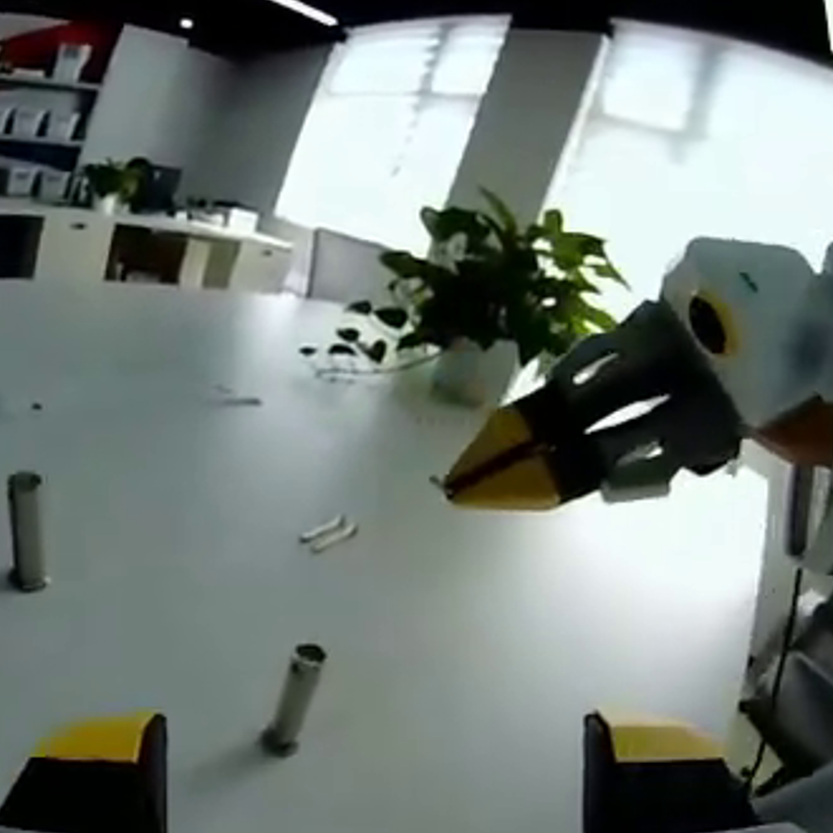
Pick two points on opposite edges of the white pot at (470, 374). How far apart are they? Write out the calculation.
Real size: about 13.2 cm
Edges: (435, 373), (513, 373)
Size in pixels = 513 - 435 = 78 px
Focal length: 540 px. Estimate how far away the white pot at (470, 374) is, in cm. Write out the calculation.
Distance from the camera = focal length * real size / size in pixels = 540 * 13.2 / 78 = 91.4 cm
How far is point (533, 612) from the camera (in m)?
0.394
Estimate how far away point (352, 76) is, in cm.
321.4
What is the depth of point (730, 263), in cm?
14.1
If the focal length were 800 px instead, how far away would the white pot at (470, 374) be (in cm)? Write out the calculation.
Distance from the camera = focal length * real size / size in pixels = 800 * 13.2 / 78 = 135.4 cm
